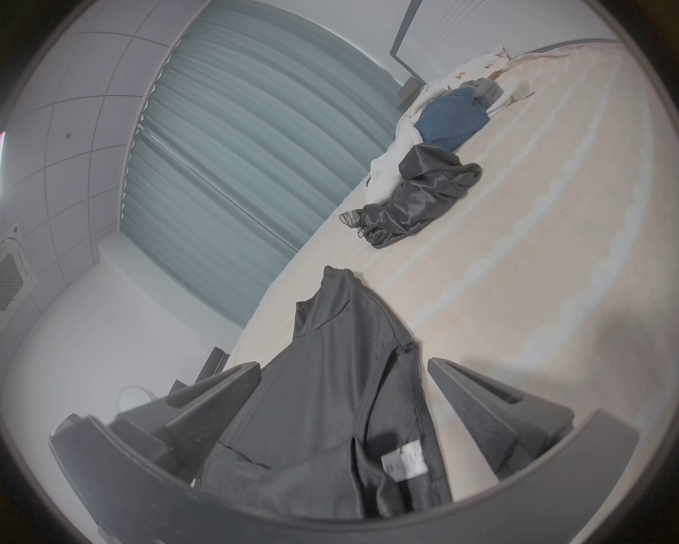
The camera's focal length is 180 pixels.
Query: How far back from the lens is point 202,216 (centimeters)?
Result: 157.1 cm
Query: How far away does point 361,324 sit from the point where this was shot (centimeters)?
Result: 20.0 cm
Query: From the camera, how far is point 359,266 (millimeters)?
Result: 323 mm
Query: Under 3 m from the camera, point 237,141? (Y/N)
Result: Y
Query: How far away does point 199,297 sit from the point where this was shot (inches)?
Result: 85.1 in
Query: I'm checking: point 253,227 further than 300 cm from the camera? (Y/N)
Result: N
